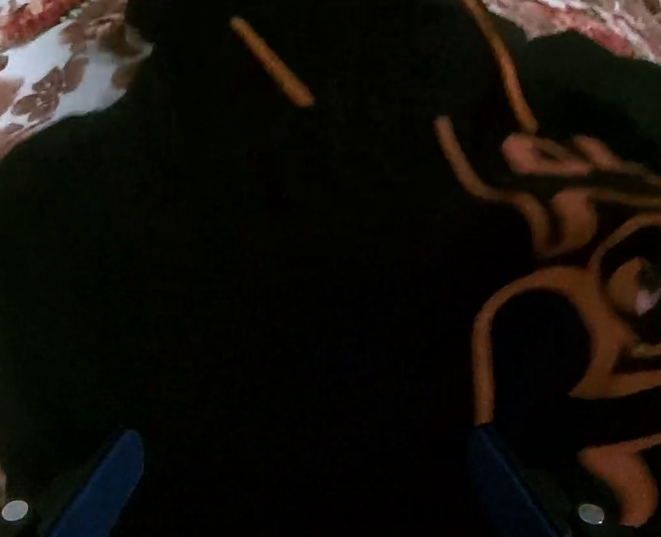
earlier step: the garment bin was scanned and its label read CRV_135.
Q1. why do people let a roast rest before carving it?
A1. resting helps the meat hold on to its juices when it's cut.

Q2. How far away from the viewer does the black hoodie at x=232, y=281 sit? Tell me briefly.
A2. Seen from the camera, the black hoodie at x=232, y=281 lies at a depth of 13.3 cm.

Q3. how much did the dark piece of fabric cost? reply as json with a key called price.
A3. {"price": "can't tell from the photo"}

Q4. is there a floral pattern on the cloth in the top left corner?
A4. yes, there is

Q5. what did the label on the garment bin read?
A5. the garment bin's label read CRV_135.

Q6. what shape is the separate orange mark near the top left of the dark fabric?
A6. it's a short, straight diagonal bar.

